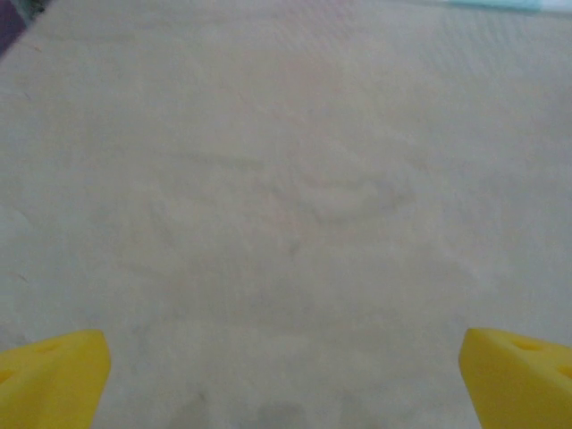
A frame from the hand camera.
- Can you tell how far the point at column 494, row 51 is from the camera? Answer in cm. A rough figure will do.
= 30
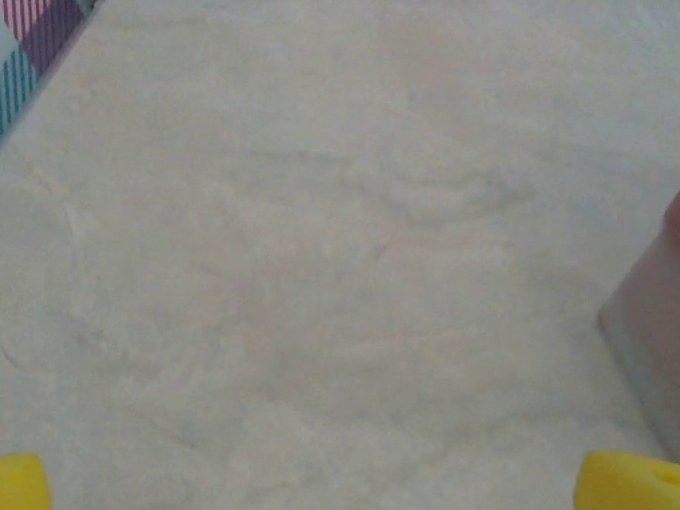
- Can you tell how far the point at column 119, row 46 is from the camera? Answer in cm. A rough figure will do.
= 38
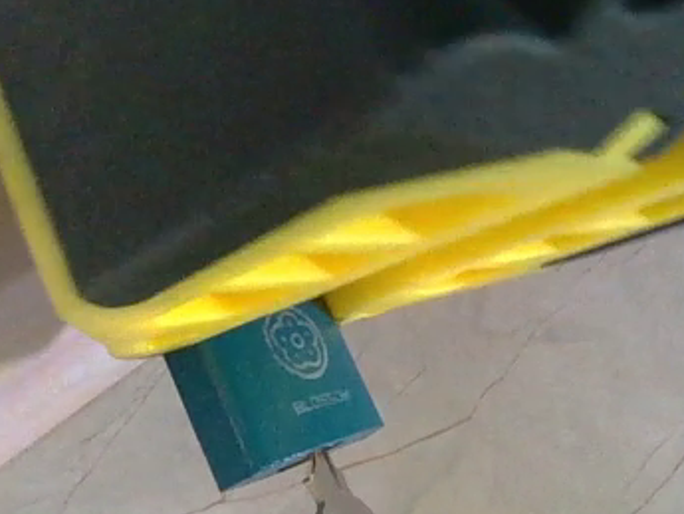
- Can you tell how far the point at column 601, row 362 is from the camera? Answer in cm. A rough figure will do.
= 14
